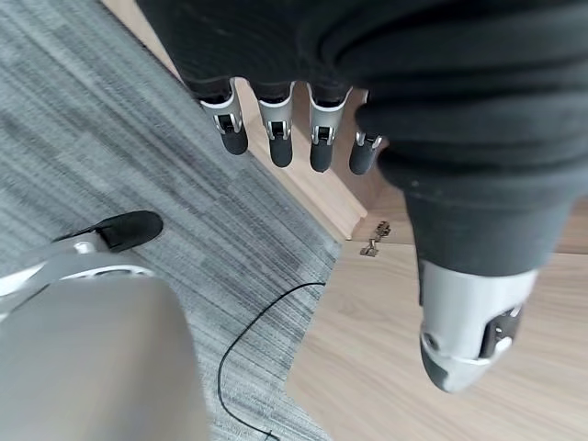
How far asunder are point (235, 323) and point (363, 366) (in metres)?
0.32

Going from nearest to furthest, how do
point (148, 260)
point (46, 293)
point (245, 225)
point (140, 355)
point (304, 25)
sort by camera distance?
point (304, 25), point (140, 355), point (46, 293), point (148, 260), point (245, 225)

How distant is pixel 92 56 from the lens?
1.733 ft

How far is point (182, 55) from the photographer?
0.254 feet

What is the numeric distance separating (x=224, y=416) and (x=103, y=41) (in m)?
0.83

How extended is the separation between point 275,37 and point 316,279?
760 millimetres

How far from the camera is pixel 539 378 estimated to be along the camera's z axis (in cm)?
36.8

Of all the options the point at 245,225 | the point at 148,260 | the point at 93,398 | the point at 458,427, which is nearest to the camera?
the point at 93,398

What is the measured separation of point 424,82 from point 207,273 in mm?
661

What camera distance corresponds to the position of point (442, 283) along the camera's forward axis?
0.226ft

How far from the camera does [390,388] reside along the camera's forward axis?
1.648 feet

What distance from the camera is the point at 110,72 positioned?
1.789 ft

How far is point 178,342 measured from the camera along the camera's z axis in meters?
0.21

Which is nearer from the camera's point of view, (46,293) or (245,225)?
(46,293)

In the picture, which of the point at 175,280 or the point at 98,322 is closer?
the point at 98,322

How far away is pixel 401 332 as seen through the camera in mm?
535

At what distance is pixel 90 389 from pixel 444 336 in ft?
0.58

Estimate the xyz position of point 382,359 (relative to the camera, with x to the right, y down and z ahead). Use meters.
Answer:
(0.153, 0.229, 0.538)

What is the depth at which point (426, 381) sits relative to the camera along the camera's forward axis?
464 millimetres

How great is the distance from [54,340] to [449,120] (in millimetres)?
237

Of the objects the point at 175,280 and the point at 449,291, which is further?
the point at 175,280

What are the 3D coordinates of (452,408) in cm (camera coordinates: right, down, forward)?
(22.2, 25.1, 42.3)

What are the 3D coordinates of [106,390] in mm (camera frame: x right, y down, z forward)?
(-106, 83, 157)
